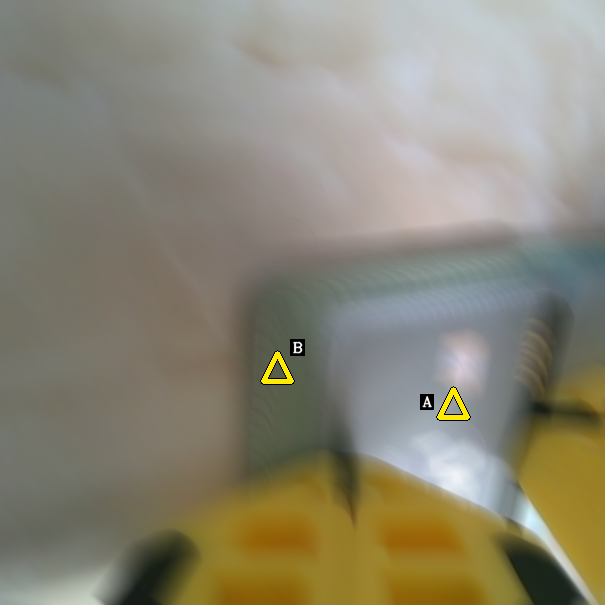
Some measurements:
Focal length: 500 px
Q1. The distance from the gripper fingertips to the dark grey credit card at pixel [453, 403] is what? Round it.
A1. 1 inch.

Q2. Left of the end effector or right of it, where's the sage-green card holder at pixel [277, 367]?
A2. Left.

